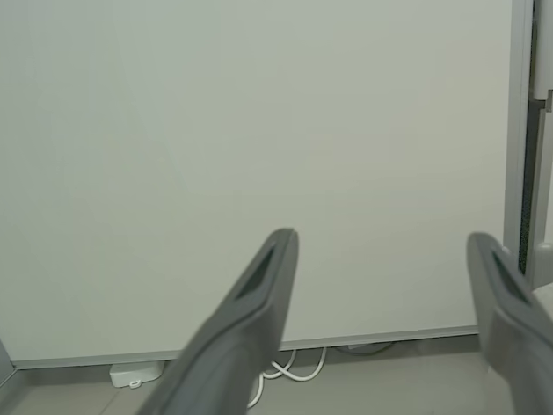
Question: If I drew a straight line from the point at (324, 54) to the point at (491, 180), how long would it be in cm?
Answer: 32.3 centimeters

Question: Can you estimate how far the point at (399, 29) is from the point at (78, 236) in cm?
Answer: 61.9 centimeters

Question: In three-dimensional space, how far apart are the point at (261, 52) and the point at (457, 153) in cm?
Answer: 32.6 centimeters

